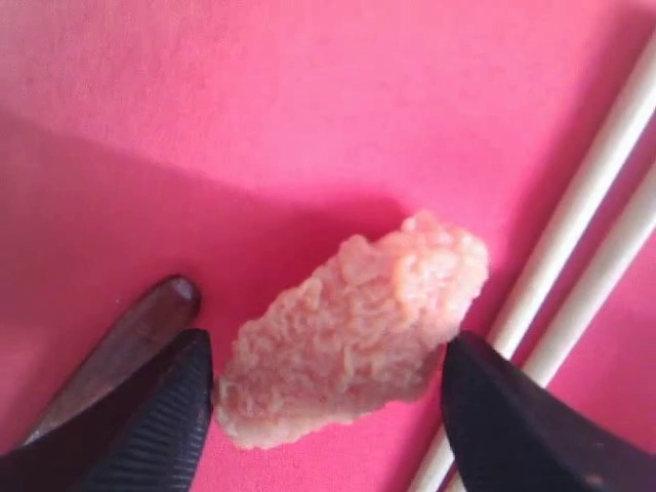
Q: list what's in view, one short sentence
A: A bumpy pinkish-orange piece, two pale sticks, a dark brown rounded-end item and two black gripper fingers on a pink surface.
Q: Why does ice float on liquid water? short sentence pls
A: Water expands as it freezes, so ice is less dense than the liquid.
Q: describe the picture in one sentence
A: A close-up of a gripper's dark fingers on either side of a lumpy pale-orange piece, with slim sticks to the right and a dark brown rounded end to the left, all over bright pink.
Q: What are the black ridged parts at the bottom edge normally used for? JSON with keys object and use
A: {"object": "gripper fingers", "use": "grasping and holding objects"}
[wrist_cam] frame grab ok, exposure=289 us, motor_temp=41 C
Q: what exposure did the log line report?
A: 289 us
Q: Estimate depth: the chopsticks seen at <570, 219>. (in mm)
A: 112 millimetres.
